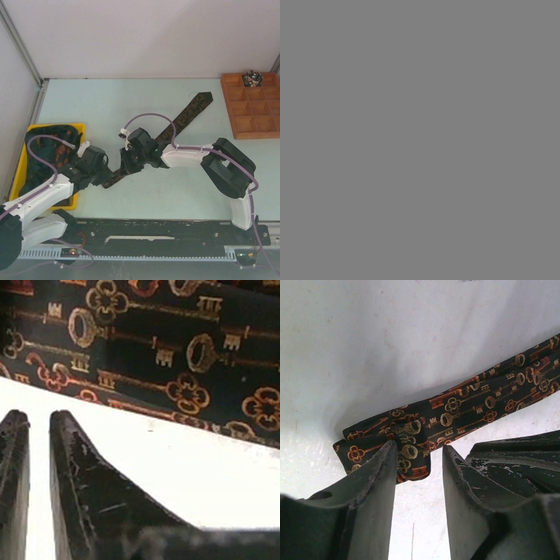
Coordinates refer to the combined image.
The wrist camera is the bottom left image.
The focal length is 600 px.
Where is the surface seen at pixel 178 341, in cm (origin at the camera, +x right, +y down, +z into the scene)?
(0.9, -1.9, 14.3)

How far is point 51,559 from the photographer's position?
0.698ft

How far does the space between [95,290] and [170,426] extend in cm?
4.3

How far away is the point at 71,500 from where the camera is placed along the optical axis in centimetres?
9.6

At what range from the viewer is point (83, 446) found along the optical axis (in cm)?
11.5

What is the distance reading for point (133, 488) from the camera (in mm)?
95

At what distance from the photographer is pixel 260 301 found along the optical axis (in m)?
0.13

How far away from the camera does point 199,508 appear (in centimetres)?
17.4

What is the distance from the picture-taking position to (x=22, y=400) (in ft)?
0.62

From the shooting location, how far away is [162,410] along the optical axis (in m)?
0.15

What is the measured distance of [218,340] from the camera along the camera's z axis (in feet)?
0.45

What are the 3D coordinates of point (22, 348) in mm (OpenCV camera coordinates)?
(-35, -21, 171)

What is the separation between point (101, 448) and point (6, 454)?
0.71 inches

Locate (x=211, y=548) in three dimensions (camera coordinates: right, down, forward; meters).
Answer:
(0.004, 0.008, 0.041)
